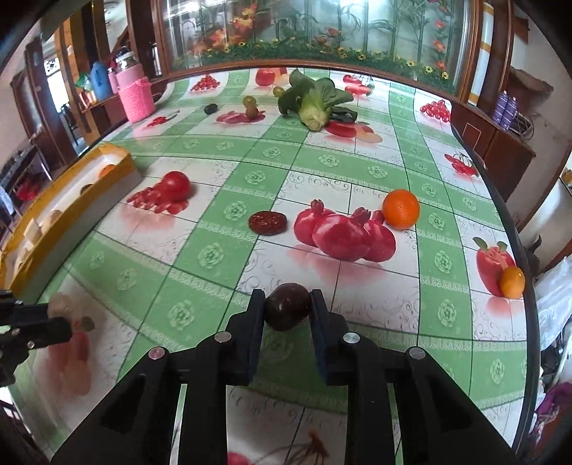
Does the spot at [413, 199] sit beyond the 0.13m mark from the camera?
yes
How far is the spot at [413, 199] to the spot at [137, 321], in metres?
0.241
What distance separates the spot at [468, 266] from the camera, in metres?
0.151
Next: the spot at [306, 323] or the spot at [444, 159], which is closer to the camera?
spot at [306, 323]
